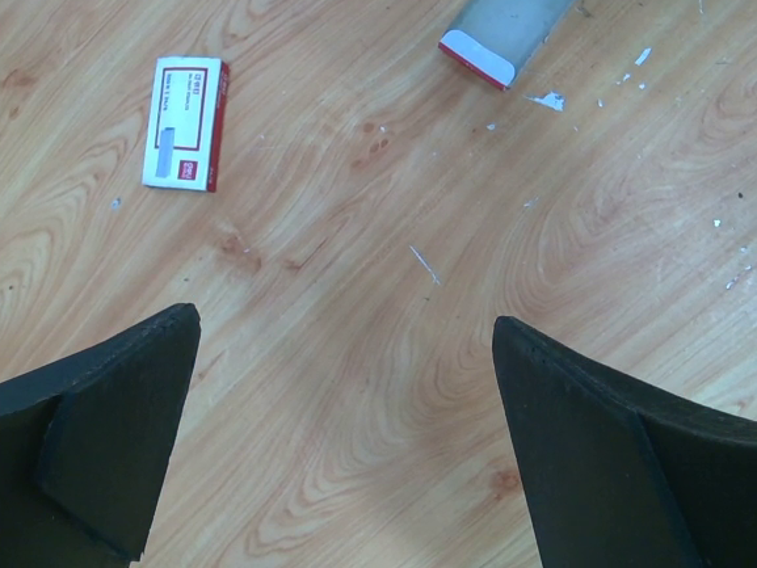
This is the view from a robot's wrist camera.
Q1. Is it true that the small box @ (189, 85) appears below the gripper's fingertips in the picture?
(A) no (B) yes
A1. A

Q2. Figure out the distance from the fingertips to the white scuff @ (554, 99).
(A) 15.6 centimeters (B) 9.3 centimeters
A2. A

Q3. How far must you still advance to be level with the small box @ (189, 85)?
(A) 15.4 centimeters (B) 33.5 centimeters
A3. A

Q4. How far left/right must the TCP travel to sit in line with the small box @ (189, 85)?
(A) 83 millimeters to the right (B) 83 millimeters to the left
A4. B

